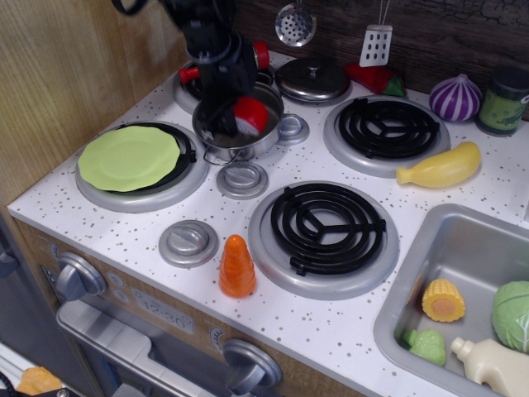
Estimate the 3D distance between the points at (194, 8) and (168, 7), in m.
0.020
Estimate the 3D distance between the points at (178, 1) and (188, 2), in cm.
0.8
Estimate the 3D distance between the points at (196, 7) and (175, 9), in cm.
1.9
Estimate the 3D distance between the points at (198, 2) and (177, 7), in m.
0.020
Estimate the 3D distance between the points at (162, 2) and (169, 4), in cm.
0.7
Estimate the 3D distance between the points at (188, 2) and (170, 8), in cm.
2.8
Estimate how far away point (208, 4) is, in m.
0.383
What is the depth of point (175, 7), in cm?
37.7
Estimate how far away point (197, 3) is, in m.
0.361
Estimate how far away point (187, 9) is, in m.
0.380
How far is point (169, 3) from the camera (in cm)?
36.6
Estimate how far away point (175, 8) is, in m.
0.379
